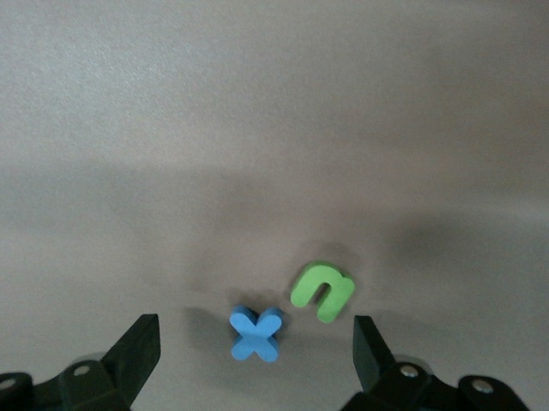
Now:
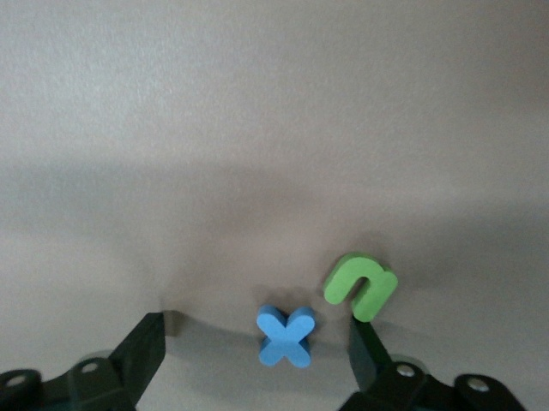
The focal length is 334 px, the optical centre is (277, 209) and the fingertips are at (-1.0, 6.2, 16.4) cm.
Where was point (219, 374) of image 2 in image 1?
[195, 368]
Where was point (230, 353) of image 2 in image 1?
[206, 348]
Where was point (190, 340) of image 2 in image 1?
[170, 336]
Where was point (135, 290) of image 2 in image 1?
[130, 289]
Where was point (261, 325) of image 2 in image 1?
[234, 324]
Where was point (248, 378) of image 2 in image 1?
[221, 371]
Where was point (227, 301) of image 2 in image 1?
[204, 301]
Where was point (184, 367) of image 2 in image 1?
[163, 361]
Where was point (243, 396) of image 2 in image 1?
[217, 388]
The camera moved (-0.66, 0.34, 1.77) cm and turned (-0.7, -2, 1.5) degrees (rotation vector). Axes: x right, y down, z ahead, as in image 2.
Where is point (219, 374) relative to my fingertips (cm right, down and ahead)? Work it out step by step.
Same point in image 1: (195, 368)
Lens distortion: small
With the camera's turn undone = (195, 368) rotated by (0.7, 2, -1.5) degrees = (212, 364)
Disparity in y = 364 - 374 = -10 px
Pixels from centre = 364 - 209 = 155 px
Depth = (focal length * move down - pixels from centre * move ahead) / disparity = (334 * 0.34 - 155 * 1.77) / (-10) = (113.56 - 274.35) / (-10) = -160.79 / (-10) = 16.1 cm
Right of the camera = (x - centre x) * depth / focal length = (219 - 277) * 16.1 / 334 = -2.8 cm
Down from the camera = (y - centre y) * depth / focal length = (374 - 209) * 16.1 / 334 = 8.0 cm
Offset = (right, down, depth) - fingertips = (-2.8, 8.0, 16.1) - (-1.0, 6.2, 16.4) = (-1.8, 1.8, -0.3) cm
Is that point where the fingertips would close? maybe
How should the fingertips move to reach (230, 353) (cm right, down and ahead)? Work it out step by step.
Same point in image 1: (206, 348)
Lens distortion: small
With the camera's turn undone = (206, 348) rotated by (0.7, 2, -1.5) degrees = (222, 344)
Disparity in y = 344 - 353 = -9 px, too small to triangulate
Estimated depth ≈ 15.0 cm
Right of the camera = (x - centre x) * depth / focal length = (230 - 277) * 15.0 / 334 = -2.1 cm
Down from the camera = (y - centre y) * depth / focal length = (353 - 209) * 15.0 / 334 = 6.5 cm
Offset = (right, down, depth) - fingertips = (-2.1, 6.5, 15.0) - (-1.0, 6.2, 16.4) = (-1.1, 0.3, -1.4) cm
Is that point where the fingertips would close? yes
